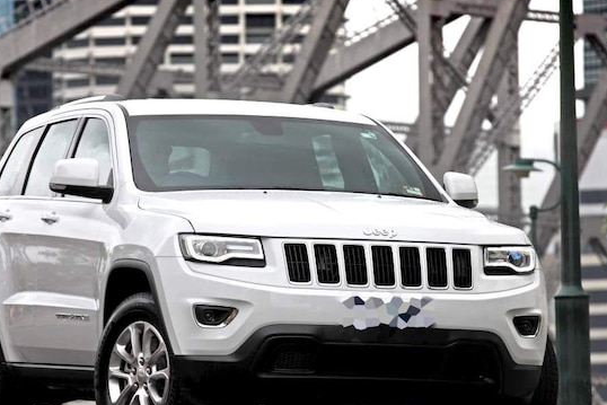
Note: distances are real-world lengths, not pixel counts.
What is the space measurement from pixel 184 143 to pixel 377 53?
52023mm

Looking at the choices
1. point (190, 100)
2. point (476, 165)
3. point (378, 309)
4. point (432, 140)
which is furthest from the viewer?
point (476, 165)

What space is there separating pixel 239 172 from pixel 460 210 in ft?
4.10

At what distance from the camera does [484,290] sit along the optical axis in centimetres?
1093

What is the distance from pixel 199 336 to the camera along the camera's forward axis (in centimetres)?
1058

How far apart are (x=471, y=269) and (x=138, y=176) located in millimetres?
1968

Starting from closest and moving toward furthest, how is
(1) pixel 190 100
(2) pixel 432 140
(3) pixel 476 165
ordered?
(1) pixel 190 100 < (2) pixel 432 140 < (3) pixel 476 165

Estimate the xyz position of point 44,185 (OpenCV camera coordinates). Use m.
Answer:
(-1.58, -0.10, 12.64)

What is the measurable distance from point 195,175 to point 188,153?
0.89 ft

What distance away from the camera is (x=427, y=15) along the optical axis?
44589mm

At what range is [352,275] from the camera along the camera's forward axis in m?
10.6

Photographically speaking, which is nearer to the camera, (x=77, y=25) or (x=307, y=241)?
(x=307, y=241)

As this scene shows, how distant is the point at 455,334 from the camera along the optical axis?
10.7m

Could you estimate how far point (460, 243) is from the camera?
10901 millimetres

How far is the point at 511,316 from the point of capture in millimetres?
10979

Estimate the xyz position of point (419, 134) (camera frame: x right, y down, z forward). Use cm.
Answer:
(249, -146, 4497)

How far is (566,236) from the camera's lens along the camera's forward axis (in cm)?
2075

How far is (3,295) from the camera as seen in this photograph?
1262cm

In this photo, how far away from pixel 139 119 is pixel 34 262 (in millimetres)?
1065

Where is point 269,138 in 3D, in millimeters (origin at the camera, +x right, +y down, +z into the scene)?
(-199, -372, 12056)

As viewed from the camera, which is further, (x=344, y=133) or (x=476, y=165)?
(x=476, y=165)

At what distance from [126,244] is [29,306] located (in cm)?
138

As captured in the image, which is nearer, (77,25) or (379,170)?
(379,170)
